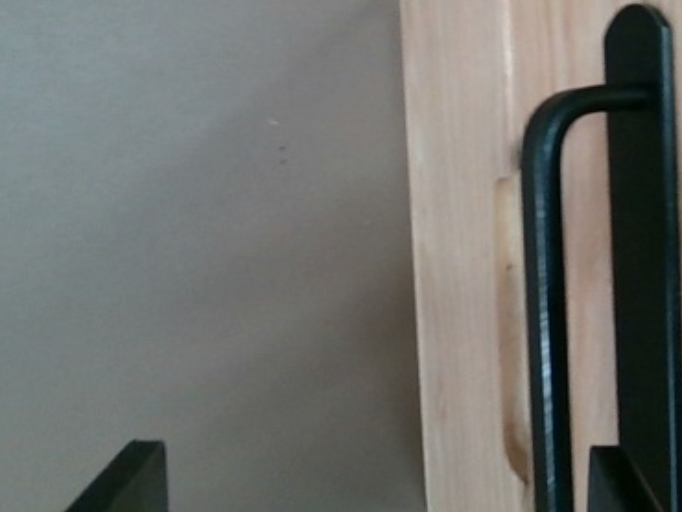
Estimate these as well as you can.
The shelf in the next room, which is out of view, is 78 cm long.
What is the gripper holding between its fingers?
The gripper doesn't appear to be holding anything.
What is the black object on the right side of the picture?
It is a black handle with a long backplate, mounted on a wooden surface.
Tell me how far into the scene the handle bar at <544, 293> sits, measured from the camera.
The z-distance from the camera to the handle bar at <544, 293> is 17.1 centimetres.
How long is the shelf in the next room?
The shelf in the next room is 78 cm long.
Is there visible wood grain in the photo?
Yes, there is light wood with visible grain.
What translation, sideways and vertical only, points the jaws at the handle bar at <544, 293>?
To face the handle bar at <544, 293> head-on, the hand should translate 4.1 centimetres to the right and 2.6 centimetres up.
